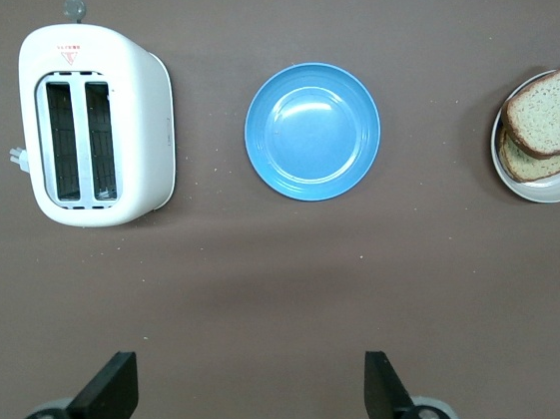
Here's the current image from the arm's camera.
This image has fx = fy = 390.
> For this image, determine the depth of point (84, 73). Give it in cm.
around 41.4 cm
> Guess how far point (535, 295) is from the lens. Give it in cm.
around 64.9 cm
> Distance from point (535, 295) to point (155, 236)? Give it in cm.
around 63.7 cm
